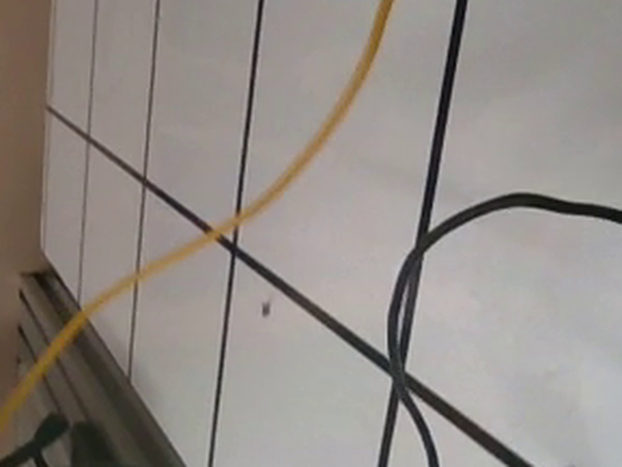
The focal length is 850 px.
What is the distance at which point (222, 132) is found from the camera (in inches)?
11.82

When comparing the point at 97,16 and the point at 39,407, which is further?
the point at 39,407

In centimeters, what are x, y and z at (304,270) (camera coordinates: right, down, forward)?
(-0.2, 1.1, 25.1)

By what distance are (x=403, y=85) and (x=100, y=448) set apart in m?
0.300

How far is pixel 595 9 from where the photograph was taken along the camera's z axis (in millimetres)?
157

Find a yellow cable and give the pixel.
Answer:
[332, 125]

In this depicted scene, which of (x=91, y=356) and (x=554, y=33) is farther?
(x=91, y=356)

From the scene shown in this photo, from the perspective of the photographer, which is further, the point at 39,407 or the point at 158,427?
the point at 39,407

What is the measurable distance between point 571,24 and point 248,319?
0.156 m

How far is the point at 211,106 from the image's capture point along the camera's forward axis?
31.0 centimetres

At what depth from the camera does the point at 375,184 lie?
219 millimetres

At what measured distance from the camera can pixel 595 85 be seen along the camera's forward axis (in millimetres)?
158

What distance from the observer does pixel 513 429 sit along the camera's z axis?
17.7 cm

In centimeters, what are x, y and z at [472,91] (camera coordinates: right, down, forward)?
(3.4, -3.0, 18.6)

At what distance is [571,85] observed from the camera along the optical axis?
162 millimetres

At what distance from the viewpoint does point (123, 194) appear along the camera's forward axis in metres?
0.405

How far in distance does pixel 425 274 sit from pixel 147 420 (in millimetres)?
217

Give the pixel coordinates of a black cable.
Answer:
[399, 323]

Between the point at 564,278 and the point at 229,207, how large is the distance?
0.507ft
